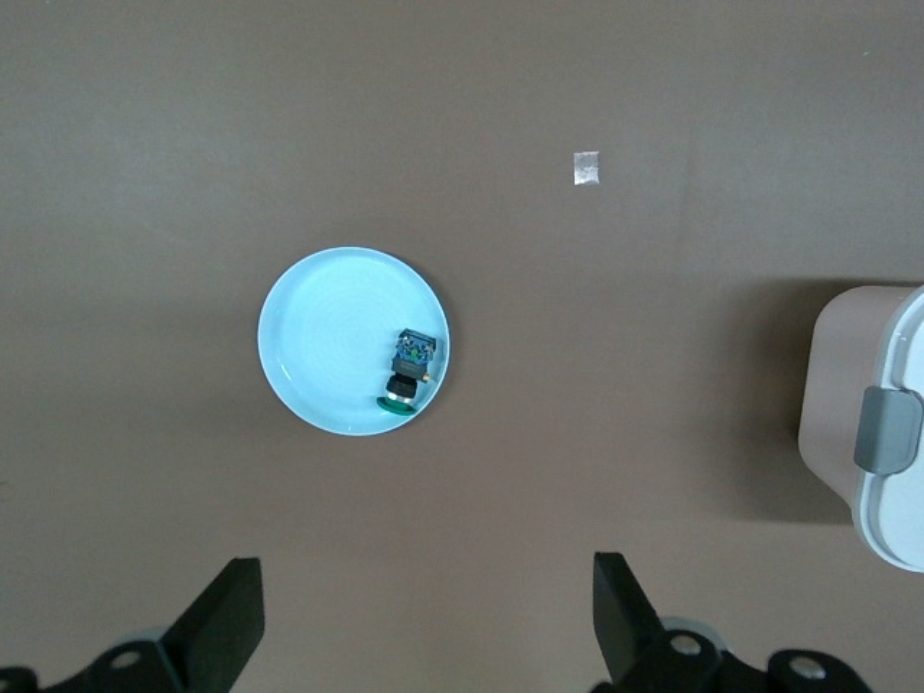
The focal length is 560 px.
If the gripper's fingertips are the origin and the axes are the camera's (x forward, y left, z up), what are the small white scrap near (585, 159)'s coordinates in millimeters?

(352, -120, 241)

